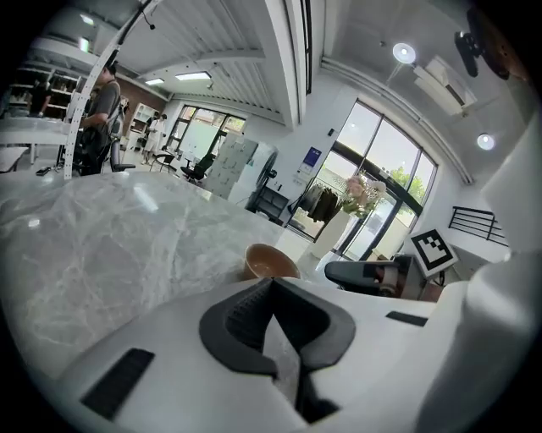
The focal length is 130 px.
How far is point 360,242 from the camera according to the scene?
3387 millimetres

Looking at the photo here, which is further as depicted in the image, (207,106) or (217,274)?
(207,106)

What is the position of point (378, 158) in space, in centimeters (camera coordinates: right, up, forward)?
(306.9, 167.0, 287.8)

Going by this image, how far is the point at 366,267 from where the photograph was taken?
153 millimetres

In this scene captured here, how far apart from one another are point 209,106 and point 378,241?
718.7 centimetres

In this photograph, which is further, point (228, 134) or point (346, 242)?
point (346, 242)

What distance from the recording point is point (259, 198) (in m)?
3.35

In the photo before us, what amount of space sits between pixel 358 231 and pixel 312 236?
1.39 metres

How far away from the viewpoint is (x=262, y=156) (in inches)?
118.10

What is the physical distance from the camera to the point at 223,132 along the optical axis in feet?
12.10

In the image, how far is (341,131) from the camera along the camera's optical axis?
295.5cm

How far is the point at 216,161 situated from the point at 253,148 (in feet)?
3.49

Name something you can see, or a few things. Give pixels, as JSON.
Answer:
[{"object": "windows", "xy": [377, 169]}]

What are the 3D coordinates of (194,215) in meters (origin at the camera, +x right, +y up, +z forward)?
(-0.216, 0.004, 0.331)

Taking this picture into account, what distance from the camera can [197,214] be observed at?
34.5cm

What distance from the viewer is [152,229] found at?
0.20 meters

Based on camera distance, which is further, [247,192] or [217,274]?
[247,192]

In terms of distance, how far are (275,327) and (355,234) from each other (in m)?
4.08
